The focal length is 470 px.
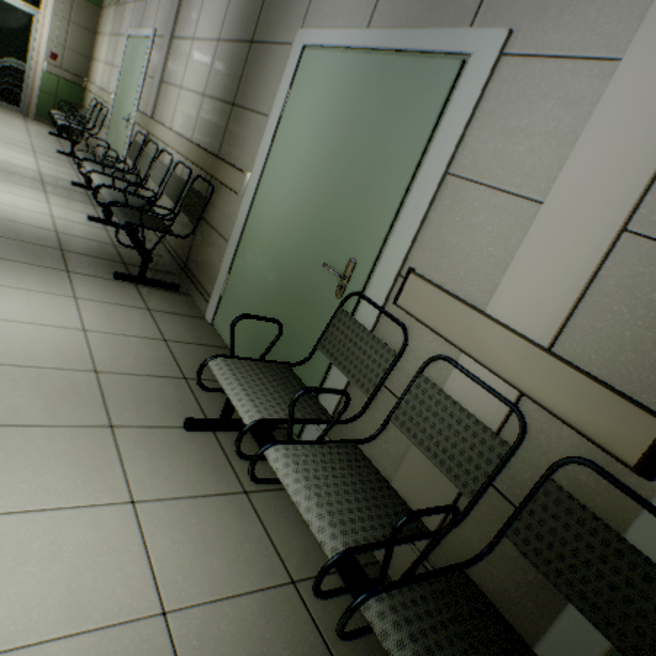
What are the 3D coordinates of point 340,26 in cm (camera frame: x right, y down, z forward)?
(8, -181, 297)

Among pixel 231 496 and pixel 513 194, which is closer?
pixel 513 194

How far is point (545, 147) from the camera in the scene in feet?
5.74

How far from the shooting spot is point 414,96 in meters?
2.31

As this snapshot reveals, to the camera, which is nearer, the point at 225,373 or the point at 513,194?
the point at 513,194

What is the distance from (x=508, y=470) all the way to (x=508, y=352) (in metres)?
0.43

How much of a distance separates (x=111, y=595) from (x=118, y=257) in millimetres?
3597

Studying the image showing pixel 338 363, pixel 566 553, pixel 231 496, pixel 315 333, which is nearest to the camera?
pixel 566 553

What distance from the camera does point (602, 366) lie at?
147 cm

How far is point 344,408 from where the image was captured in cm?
194

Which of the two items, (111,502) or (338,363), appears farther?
(338,363)

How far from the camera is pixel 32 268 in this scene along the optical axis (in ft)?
11.4

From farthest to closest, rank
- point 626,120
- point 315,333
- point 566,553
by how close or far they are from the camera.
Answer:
point 315,333, point 626,120, point 566,553

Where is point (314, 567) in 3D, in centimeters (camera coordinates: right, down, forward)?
(-6, 99, 186)

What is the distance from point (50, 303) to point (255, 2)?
2.94 meters

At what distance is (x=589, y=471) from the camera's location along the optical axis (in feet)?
4.74

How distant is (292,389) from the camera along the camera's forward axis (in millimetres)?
2211

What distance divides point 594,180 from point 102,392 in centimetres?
236

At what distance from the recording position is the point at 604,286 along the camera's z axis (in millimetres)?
1507

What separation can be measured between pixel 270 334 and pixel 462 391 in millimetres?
1543

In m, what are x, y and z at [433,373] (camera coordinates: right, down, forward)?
(0.46, 0.20, 2.00)

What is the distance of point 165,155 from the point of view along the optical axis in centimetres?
548

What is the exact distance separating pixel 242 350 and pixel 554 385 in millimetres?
2256
